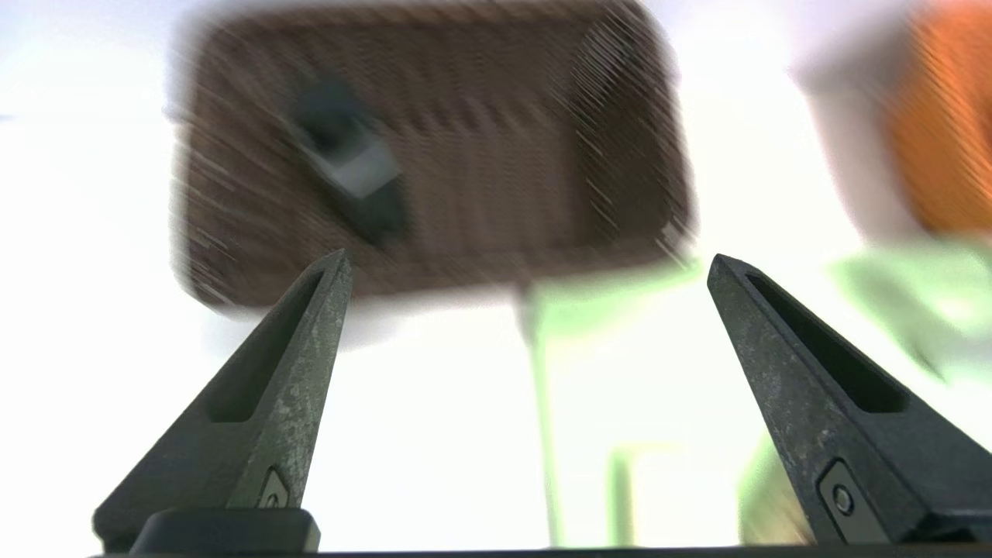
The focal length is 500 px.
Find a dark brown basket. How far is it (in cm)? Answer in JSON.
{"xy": [514, 91], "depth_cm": 40.3}
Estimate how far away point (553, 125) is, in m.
0.42
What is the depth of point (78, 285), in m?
0.37
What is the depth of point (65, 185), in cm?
39.1
